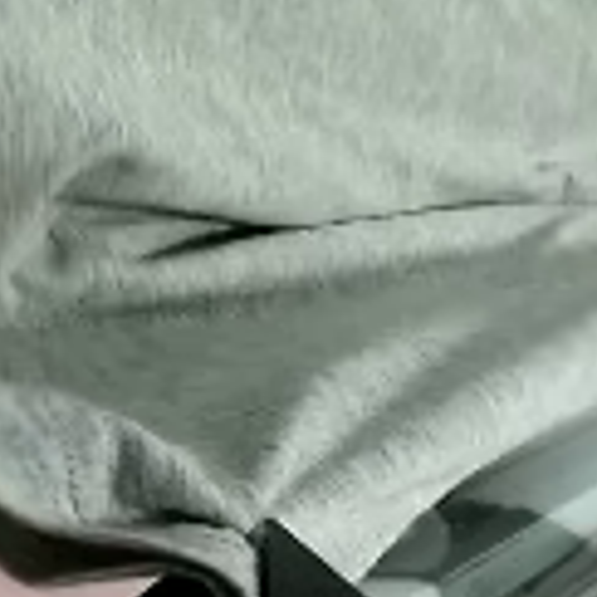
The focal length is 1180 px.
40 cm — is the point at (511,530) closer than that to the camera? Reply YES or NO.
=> NO
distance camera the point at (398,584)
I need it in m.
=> 0.508 m
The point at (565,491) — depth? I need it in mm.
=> 642 mm
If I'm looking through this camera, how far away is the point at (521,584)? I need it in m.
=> 0.635 m
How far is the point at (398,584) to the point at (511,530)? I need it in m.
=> 0.104 m
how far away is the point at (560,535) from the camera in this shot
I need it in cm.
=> 65.6 cm
